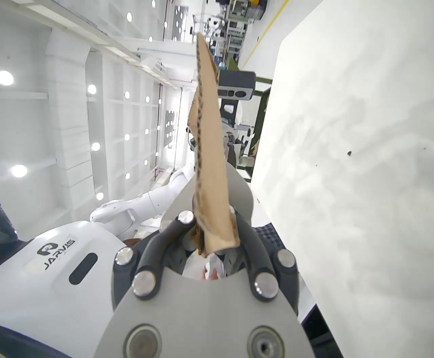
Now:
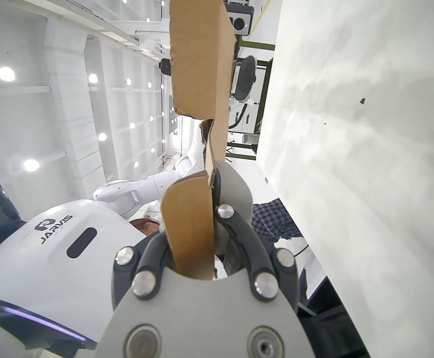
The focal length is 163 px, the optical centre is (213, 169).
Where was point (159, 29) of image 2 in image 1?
[160, 48]
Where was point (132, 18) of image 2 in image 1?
[135, 36]
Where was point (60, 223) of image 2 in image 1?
[63, 249]
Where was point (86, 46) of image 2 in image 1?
[88, 58]
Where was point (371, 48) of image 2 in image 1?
[357, 112]
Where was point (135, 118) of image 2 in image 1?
[131, 130]
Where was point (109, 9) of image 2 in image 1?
[114, 25]
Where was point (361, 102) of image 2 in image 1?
[348, 154]
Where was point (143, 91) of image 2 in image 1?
[140, 105]
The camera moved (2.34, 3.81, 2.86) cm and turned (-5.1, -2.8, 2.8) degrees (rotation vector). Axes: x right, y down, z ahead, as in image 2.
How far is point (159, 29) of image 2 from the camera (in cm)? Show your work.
Match in image 1: (160, 48)
Lens distortion: too large to triangulate
Depth ≈ 410.7 cm
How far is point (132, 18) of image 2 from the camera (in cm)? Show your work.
Match in image 1: (135, 36)
Lens distortion: too large to triangulate
Depth ≈ 433.5 cm
